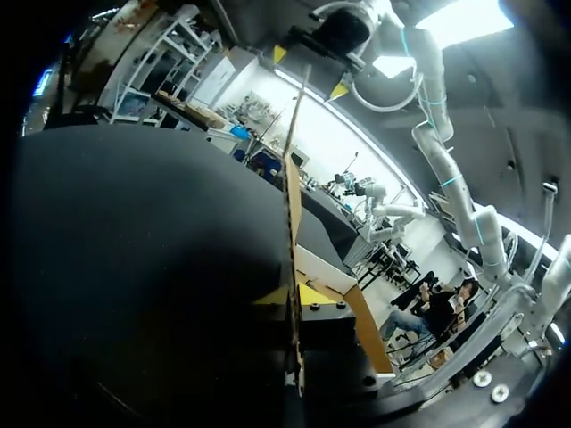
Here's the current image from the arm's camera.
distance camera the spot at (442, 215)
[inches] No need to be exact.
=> About 158 in.
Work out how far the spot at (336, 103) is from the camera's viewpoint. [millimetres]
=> About 3736 mm.
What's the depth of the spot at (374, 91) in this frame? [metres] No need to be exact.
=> About 3.01 m.
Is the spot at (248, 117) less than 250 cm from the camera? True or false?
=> False.
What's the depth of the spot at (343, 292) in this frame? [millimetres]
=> About 350 mm.
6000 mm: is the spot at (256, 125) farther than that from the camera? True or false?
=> False.
